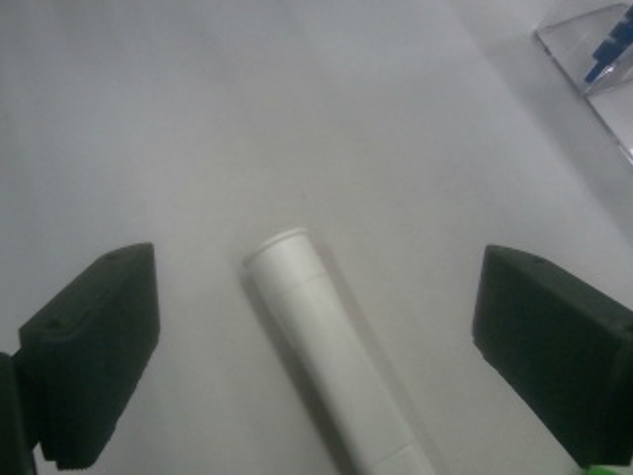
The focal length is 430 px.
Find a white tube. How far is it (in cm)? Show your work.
Location: (283, 264)
Edge pixels: (312, 377), (365, 349)
Span in the image = sqrt((365 - 312)^2 + (377 - 349)^2) = 60 px
Physical span: about 1.9 cm
Distance = focal length * physical span / span in the image = 430 * 1.9 / 60 = 13.6 cm
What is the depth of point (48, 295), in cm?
16.3
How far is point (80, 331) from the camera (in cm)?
6.5
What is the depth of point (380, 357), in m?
0.158
